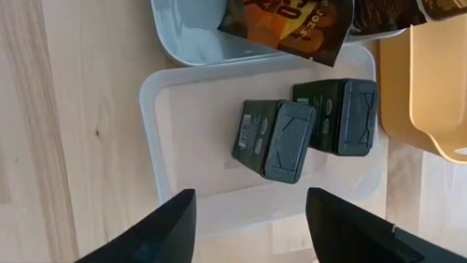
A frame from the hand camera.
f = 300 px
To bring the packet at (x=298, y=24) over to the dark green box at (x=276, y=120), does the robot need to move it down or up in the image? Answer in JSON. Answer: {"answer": "down"}
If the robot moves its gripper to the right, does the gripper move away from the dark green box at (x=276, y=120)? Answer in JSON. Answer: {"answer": false}
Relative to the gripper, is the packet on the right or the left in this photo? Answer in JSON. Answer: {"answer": "right"}
